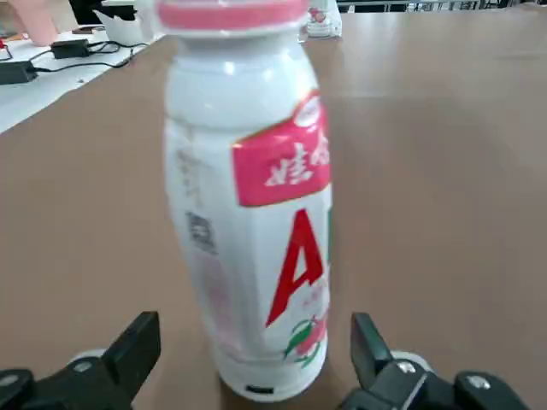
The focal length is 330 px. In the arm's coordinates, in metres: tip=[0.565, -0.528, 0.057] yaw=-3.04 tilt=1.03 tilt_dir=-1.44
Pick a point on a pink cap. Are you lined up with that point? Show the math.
Pink cap: pixel (179, 14)
Spot straight below the gripper: (266, 374)
Offset right in the image ≈ -0.005 m
Offset up in the image ≈ -0.004 m
Image right, in the arm's axes = (cos(yaw), sin(yaw)) = (cos(-3.04), sin(-3.04)) = (-0.995, -0.101)
Image up, in the arm's axes = (-sin(yaw), cos(yaw)) = (0.101, -0.995)
Move = offset right × image right + offset up × image up = -0.005 × (-0.995, -0.101) + (-0.004) × (0.101, -0.995) = (0.005, 0.004) m
New position = tip + move = (0.565, -0.528) + (0.005, 0.004) = (0.570, -0.524) m
Distance to move = √(0.005² + 0.004²) = 0.006 m
Lined up (within 0.02 m)? 0.006 < 0.02, so yes
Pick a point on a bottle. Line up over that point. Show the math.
Bottle: pixel (248, 160)
Spot straight below the gripper: (266, 374)
Offset right in the image ≈ 0.007 m (as if seen from straight overhead; perspective puts the point's pixel left of the landing spot)
Offset up in the image ≈ -0.015 m (as if seen from straight overhead; perspective puts the point's pixel above the landing spot)
Image right, in the arm's axes = (cos(yaw), sin(yaw)) = (cos(-3.04), sin(-3.04)) = (-0.995, -0.101)
Image up, in the arm's axes = (-sin(yaw), cos(yaw)) = (0.101, -0.995)
Move = offset right × image right + offset up × image up = 0.007 × (-0.995, -0.101) + (-0.015) × (0.101, -0.995) = (-0.008, 0.014) m
New position = tip + move = (0.565, -0.528) + (-0.008, 0.014) = (0.557, -0.514) m
Distance to move = √((-0.008)² + 0.014²) = 0.016 m
Lined up before the move (within 0.02 m)? 0.016 < 0.02, so yes
